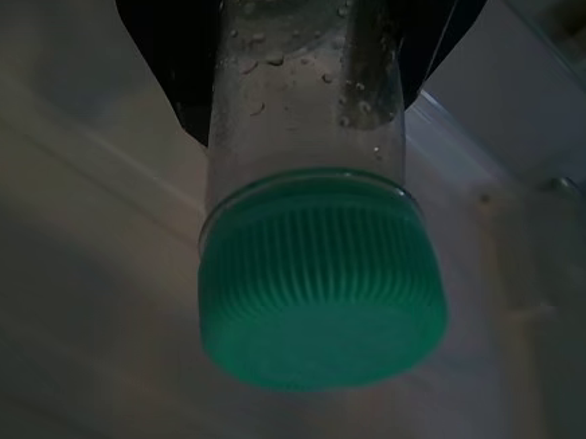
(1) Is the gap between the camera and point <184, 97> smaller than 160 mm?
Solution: Yep
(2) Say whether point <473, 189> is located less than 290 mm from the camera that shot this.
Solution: Nope
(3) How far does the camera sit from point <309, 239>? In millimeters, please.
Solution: 60 mm
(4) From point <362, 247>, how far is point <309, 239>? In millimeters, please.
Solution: 6 mm
